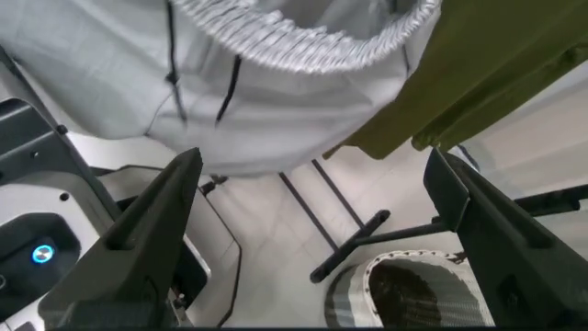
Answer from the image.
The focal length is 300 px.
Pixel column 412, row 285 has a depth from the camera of 99.2 centimeters.
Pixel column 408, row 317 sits 98.5 centimeters from the camera.
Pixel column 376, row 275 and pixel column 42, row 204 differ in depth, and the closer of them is pixel column 42, row 204.
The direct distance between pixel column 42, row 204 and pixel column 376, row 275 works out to 93.0 centimeters.
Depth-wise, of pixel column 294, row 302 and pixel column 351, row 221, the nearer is pixel column 294, row 302.
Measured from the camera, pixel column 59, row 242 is 26.4 centimeters away.
